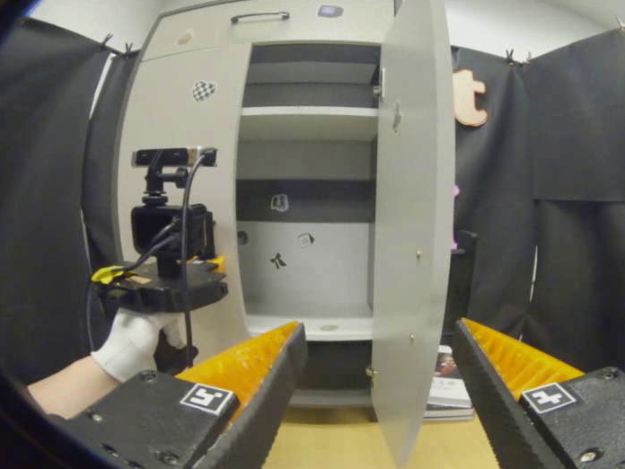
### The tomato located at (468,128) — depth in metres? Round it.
I don't see a tomato.

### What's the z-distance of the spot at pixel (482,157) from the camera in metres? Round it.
I'd estimate 0.91m.

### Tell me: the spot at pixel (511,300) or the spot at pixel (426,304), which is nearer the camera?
The spot at pixel (426,304) is closer.

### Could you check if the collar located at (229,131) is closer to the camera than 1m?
I can't tell, because I don't see any collar.

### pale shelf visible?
yes

